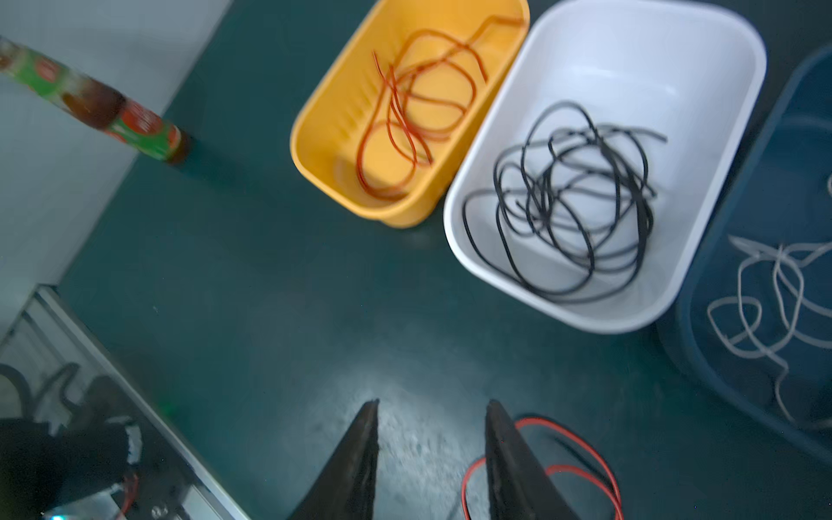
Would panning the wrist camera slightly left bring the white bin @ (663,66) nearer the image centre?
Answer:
No.
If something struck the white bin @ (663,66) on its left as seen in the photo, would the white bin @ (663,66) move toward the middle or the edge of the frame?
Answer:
The edge.
